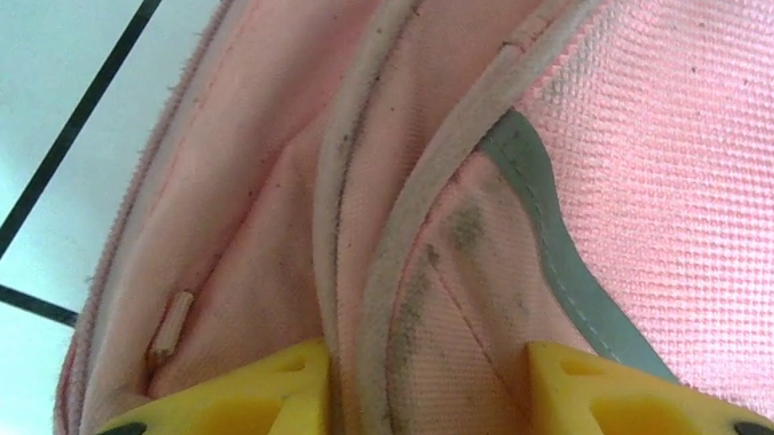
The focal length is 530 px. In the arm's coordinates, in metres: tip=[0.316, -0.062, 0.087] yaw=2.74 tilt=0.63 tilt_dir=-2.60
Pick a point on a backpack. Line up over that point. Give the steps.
Backpack: pixel (441, 253)
Where the gripper would land: (433, 368)
Gap right in the image ≈ -0.005 m
Gap up in the image ≈ 0.022 m
Image right, in the arm's axes = (cos(yaw), sin(yaw)) = (cos(2.74), sin(2.74)) = (-0.920, 0.391)
Image up, in the arm's axes = (-sin(yaw), cos(yaw)) = (-0.391, -0.920)
Move = gap right × image right + gap up × image up = -0.005 × (-0.920, 0.391) + 0.022 × (-0.391, -0.920) = (-0.004, -0.022) m
New position = tip + move = (0.316, -0.062) + (-0.004, -0.022) = (0.312, -0.084) m
Distance to move = √((-0.004)² + (-0.022)²) = 0.022 m
Lined up to begin with (within 0.02 m)? 0.022 ≥ 0.02, so no
